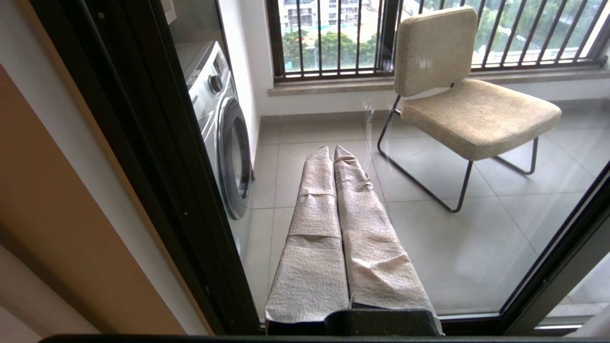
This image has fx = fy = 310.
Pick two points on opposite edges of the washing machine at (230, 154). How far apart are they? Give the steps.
Real span ≈ 81.0 cm
Opposite edges: (198, 43), (249, 219)
Apparent span = √((249 − 198)² + (219 − 43)²) = 183 px
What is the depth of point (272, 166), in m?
1.89
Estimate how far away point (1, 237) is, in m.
0.55
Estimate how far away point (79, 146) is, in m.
0.44
